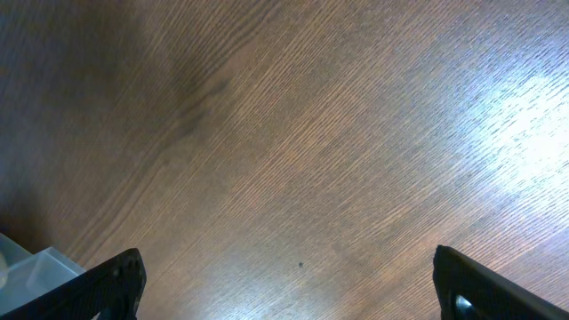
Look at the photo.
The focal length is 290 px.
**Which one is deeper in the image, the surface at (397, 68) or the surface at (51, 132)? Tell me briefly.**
It's the surface at (51, 132).

